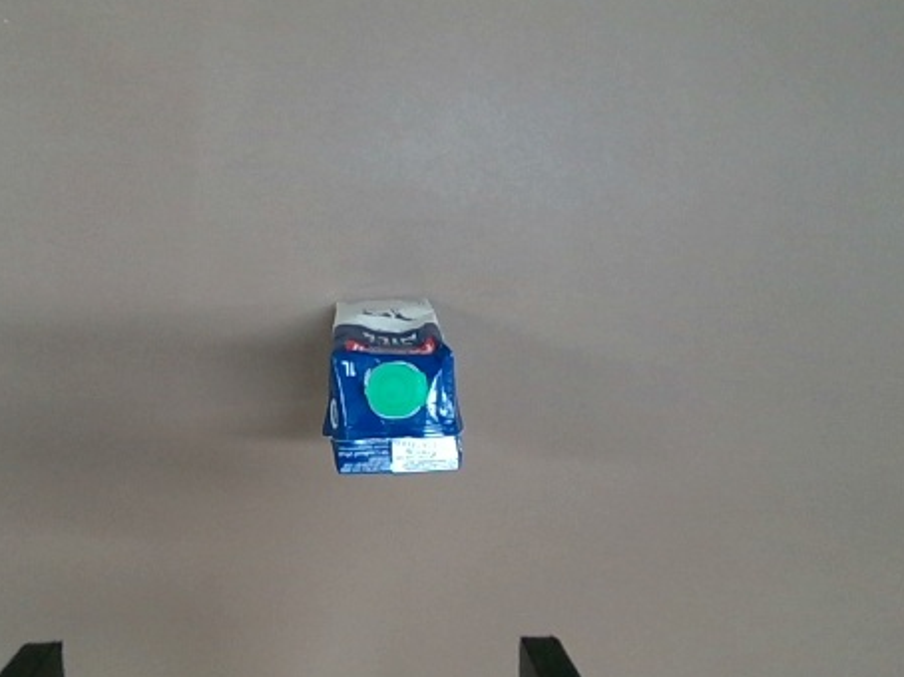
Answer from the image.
I'd like to know the width of the green cap near (393, 383). Tell me briefly.

37 mm

